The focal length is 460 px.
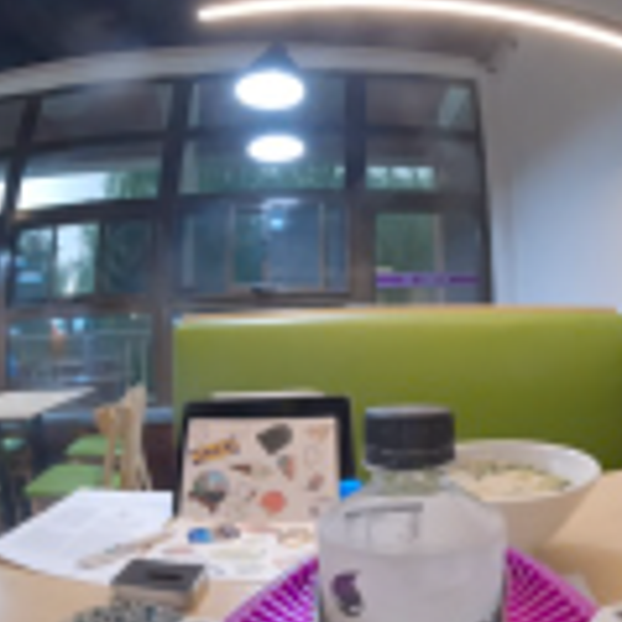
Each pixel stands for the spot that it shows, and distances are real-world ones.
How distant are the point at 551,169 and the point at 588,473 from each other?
218.2 cm

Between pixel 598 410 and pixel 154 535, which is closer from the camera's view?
pixel 154 535

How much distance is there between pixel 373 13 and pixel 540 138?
1.457 m

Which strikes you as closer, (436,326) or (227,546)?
(227,546)

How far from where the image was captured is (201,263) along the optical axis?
3056 millimetres

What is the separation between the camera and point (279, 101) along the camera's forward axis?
200.2 cm

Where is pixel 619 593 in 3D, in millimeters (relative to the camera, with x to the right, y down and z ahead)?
(247, 232, 259)

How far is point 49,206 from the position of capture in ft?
9.604

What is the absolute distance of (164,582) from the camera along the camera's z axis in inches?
13.57

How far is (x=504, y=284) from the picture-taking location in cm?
279.2

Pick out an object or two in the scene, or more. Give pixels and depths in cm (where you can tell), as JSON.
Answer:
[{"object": "tablet-like card", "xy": [263, 457], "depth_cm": 59.3}, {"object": "pale bowl", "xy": [520, 473], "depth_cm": 42.7}, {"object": "clear plastic water bottle", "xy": [415, 619]}]

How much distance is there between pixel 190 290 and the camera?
9.961 ft

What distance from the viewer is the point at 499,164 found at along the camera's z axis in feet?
9.388

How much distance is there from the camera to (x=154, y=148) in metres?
3.056

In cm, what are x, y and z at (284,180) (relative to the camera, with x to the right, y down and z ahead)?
(-21.2, -91.9, 313.4)

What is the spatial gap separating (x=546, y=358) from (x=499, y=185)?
6.985 feet

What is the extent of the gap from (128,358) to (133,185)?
1199mm

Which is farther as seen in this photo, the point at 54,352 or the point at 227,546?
the point at 54,352
